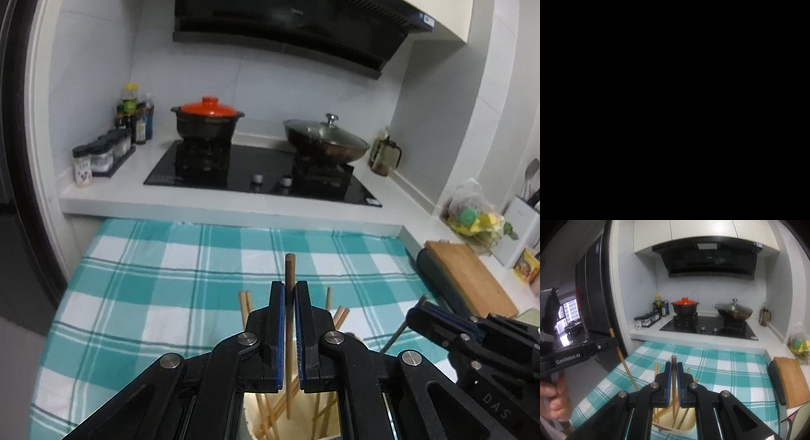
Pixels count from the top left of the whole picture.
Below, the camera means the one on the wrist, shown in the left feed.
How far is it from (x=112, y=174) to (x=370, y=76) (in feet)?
3.49

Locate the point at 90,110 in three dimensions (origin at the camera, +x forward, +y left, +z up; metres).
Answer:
(0.584, 0.575, 0.347)

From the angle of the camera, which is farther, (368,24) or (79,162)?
(368,24)

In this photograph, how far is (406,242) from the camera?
2.218 ft

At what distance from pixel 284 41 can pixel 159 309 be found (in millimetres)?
954

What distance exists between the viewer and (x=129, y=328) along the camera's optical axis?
1.124ft

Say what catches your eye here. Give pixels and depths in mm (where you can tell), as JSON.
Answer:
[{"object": "teal checked cloth", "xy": [147, 281], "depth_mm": 436}, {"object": "cream holder", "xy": [289, 439]}]

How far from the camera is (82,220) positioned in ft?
1.84

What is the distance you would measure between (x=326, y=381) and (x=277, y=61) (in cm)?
109.8

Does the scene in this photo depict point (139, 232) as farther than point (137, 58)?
No

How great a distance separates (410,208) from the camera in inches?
32.64

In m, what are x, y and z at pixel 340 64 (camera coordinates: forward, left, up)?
(0.865, -0.282, 0.646)

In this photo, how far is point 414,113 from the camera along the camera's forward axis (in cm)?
91.6

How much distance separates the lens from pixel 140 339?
333 millimetres

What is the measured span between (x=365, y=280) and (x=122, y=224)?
0.61m

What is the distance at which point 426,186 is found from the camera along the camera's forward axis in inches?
33.81

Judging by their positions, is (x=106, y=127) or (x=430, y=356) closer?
(x=430, y=356)

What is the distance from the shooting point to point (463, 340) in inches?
3.81
